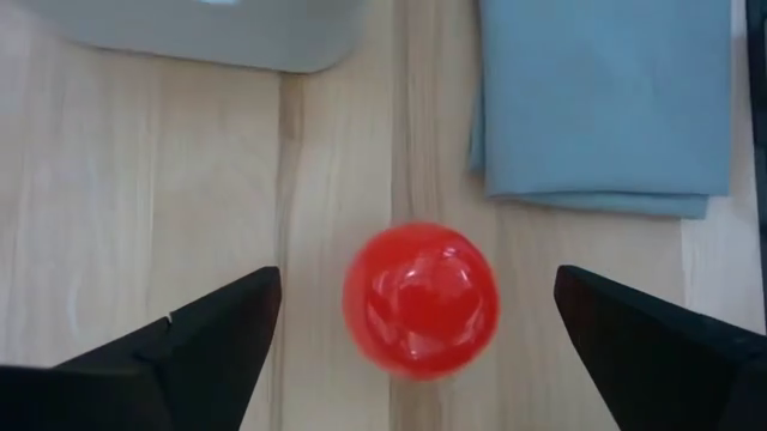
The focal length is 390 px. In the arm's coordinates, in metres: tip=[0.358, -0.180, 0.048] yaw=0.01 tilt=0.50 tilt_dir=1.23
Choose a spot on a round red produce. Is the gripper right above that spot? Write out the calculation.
Round red produce: pixel (418, 297)
Going straight down, the gripper lands at: (408, 283)
Error right in the image ~ 0.003 m
Error up in the image ~ -0.004 m
Image right, in the arm's axes = (cos(yaw), sin(yaw)) = (cos(0.01), sin(0.01)) = (1.000, 0.010)
Image up, in the arm's axes = (-sin(yaw), cos(yaw)) = (-0.010, 1.000)
Move = error right * image right + error up * image up = 0.003 * (1.000, 0.010) + (-0.004) * (-0.010, 1.000) = (0.003, -0.004) m
Goal = tip + move = (0.358, -0.180) + (0.003, -0.004) = (0.361, -0.184) m
Length of the move = sqrt(0.003**2 + (-0.004)**2) = 0.005 m
Lined up (within 0.02 m)? 0.005 < 0.02, so yes
